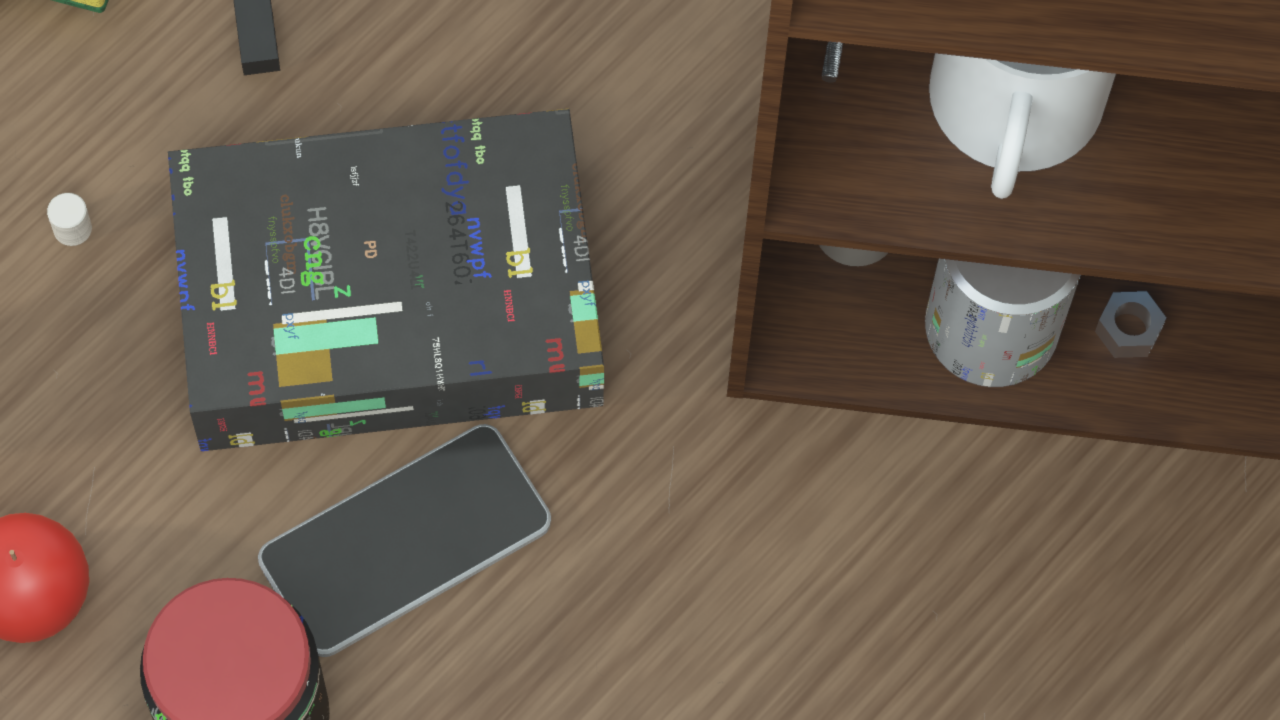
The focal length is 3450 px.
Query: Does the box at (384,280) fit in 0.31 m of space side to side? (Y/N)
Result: Y
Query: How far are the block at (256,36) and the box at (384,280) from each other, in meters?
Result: about 0.19 m
